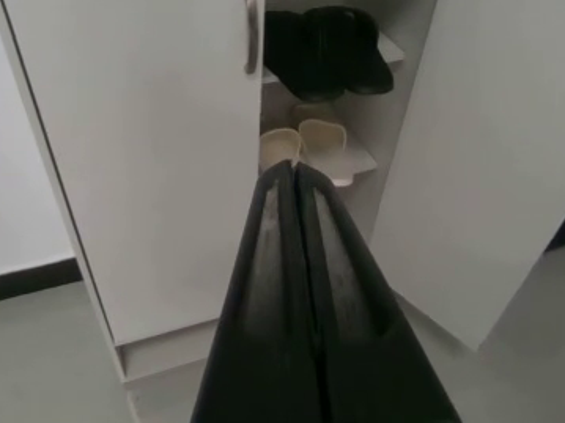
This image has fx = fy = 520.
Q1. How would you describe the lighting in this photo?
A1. The lighting is dim and rather flat.

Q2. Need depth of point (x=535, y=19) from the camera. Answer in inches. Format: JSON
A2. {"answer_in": 22.5}

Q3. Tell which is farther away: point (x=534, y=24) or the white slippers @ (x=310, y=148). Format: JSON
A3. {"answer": "white slippers @ (x=310, y=148)"}

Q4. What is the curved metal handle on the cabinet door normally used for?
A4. Opening and closing the door

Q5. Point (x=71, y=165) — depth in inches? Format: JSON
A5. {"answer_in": 22.4}

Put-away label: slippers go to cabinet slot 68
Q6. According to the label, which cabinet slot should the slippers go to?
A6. The slippers should go to cabinet slot 68.

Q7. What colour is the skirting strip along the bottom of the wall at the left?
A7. Black

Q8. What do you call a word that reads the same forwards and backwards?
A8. A palindrome

